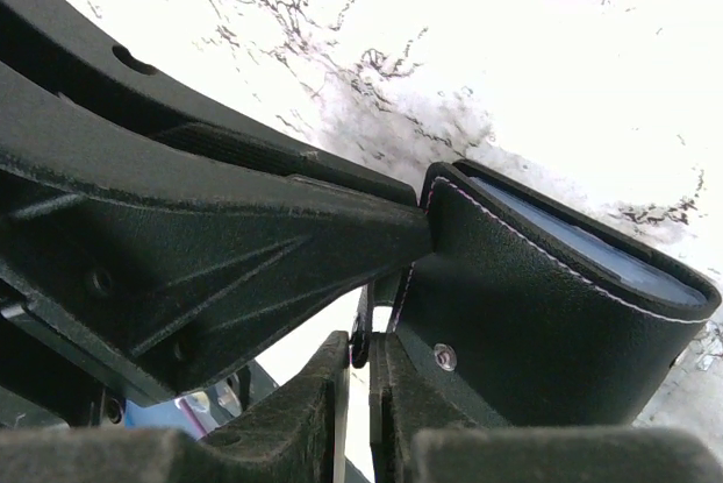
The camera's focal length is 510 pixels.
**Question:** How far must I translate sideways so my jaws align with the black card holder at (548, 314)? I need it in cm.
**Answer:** 4.4 cm to the right to line up with the black card holder.

